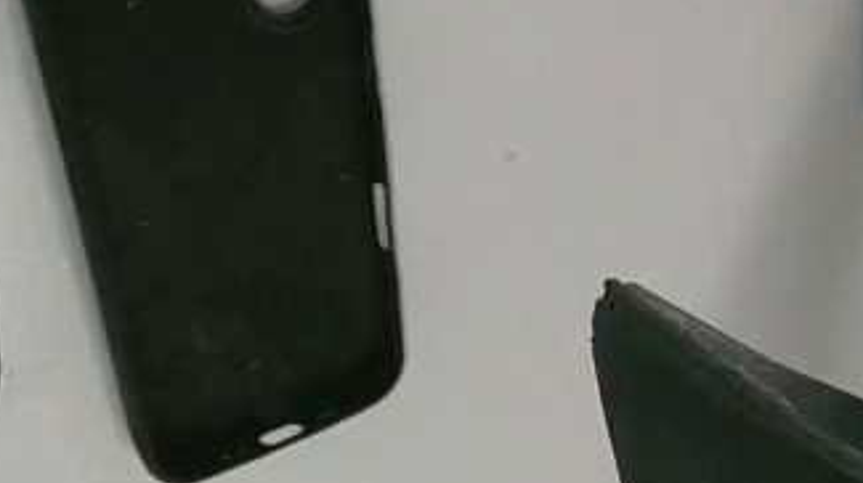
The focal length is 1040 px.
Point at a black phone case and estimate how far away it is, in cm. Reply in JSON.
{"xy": [208, 152], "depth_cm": 23.7}
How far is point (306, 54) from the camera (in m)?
0.241
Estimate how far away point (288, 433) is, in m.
0.275
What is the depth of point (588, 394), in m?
0.330
